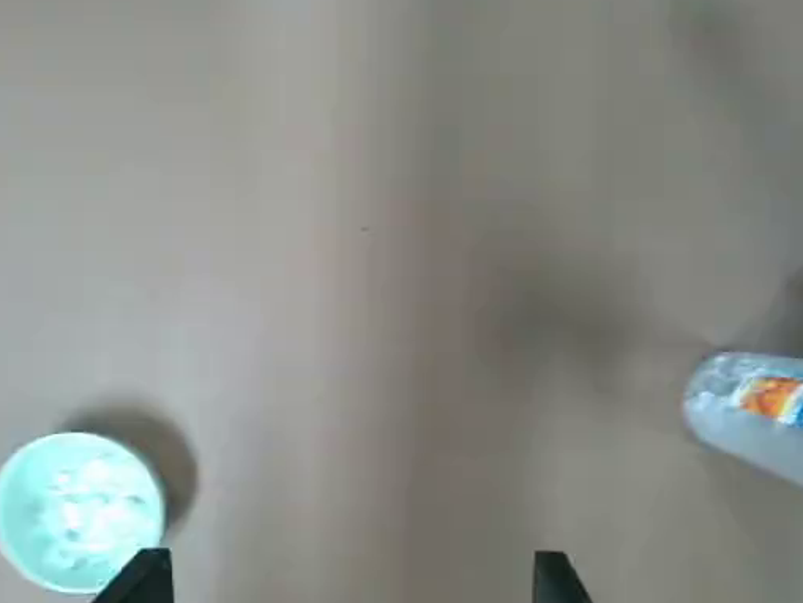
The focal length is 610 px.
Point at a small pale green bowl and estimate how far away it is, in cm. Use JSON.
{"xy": [76, 501], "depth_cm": 52.6}
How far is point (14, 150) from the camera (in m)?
0.52
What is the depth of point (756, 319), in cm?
55.1
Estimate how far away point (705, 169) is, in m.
0.54
